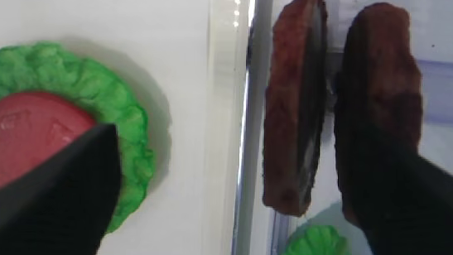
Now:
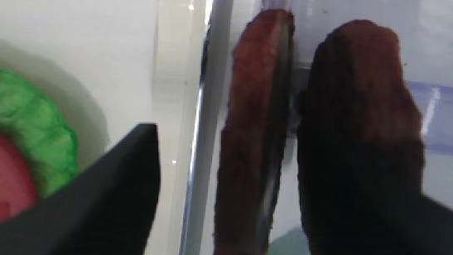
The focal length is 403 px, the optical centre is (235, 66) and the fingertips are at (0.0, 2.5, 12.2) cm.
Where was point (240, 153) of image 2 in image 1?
[281, 103]
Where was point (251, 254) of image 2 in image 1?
[294, 190]
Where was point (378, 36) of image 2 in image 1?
[391, 13]
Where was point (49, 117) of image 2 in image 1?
[124, 98]
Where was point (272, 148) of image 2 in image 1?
[309, 108]
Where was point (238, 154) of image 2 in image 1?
[279, 104]
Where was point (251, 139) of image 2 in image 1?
[289, 92]
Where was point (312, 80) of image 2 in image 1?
[344, 61]
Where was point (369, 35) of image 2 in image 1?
[384, 13]
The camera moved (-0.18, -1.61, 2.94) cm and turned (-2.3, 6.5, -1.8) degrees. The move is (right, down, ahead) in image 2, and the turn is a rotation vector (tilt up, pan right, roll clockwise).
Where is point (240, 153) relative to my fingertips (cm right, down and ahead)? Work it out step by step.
Same point in image 1: (281, 103)
Lens distortion: small
Corrected for the turn = (281, 103) rotated by (2.3, -6.5, 1.8) degrees = (234, 87)
Disparity in y = 87 - 153 = -66 px
Pixels from centre = 87 - 66 = 21 px
Depth = (focal length × move down - pixels from centre × move ahead) / disparity = (403 × (-1.61) - 21 × 2.94) / (-66) = (-648.83 - 61.74) / (-66) = -710.57 / (-66) = 10.8 cm
Right of the camera = (x - centre x) × depth / focal length = (240 - 235) × 10.8 / 403 = 0.1 cm
Down from the camera = (y - centre y) × depth / focal length = (153 - 66) × 10.8 / 403 = 2.3 cm
From the fingertips = (right, down, depth) - fingertips = (0.1, 2.3, 10.8) - (0.0, 2.5, 12.2) = (0.1, -0.2, -1.4) cm
Is that point where the fingertips would close? yes
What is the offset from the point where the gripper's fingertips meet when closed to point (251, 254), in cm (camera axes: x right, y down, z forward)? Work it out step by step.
Same point in image 1: (294, 190)
Lens distortion: small
Corrected for the turn = (294, 190) rotated by (2.3, -6.5, 1.8) degrees = (244, 172)
Disparity in y = 172 - 254 = -82 px
Pixels from centre = 172 - 66 = 106 px
Depth = (focal length × move down - pixels from centre × move ahead) / disparity = (403 × (-1.61) - 106 × 2.94) / (-82) = (-648.83 - 311.64) / (-82) = -960.47 / (-82) = 11.7 cm
Right of the camera = (x - centre x) × depth / focal length = (251 - 235) × 11.7 / 403 = 0.5 cm
Down from the camera = (y - centre y) × depth / focal length = (254 - 66) × 11.7 / 403 = 5.5 cm
From the fingertips = (right, down, depth) - fingertips = (0.5, 5.5, 11.7) - (0.0, 2.5, 12.2) = (0.5, 3.0, -0.5) cm
Is that point where the fingertips would close? no
